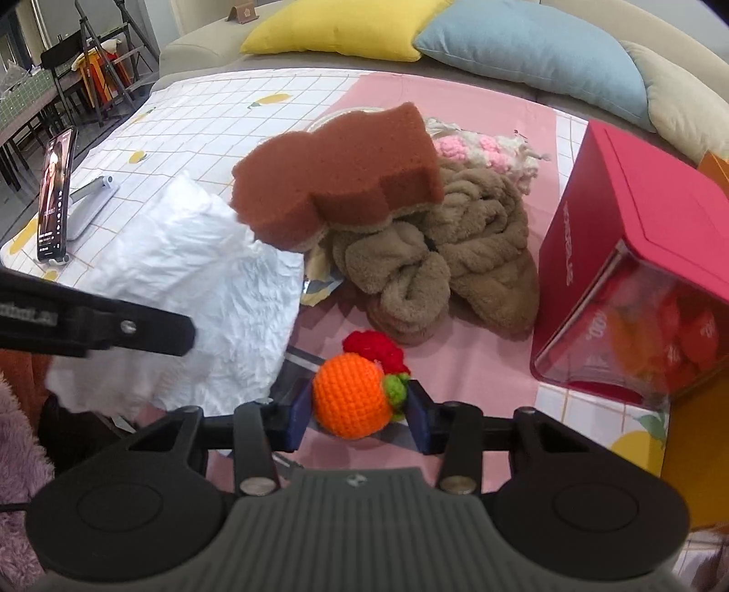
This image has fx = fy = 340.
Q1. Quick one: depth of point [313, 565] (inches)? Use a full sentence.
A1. Measured from the camera, point [313, 565] is 1.4 inches away.

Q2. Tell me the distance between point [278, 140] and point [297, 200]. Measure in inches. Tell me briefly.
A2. Straight-line distance, point [278, 140] to point [297, 200]: 2.4 inches.

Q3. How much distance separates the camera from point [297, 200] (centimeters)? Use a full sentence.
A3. The distance from the camera to point [297, 200] is 15.6 centimeters.

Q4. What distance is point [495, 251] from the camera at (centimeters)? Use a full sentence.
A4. The range from the camera to point [495, 251] is 18.6 centimeters.

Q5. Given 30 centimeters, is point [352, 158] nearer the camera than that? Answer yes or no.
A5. Yes

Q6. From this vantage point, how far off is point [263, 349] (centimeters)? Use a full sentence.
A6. Point [263, 349] appears at a camera distance of 16.3 centimeters.

